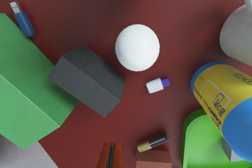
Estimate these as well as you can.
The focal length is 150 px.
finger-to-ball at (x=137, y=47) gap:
109 mm
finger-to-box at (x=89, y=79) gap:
82 mm
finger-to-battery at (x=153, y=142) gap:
176 mm
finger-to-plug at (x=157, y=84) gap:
138 mm
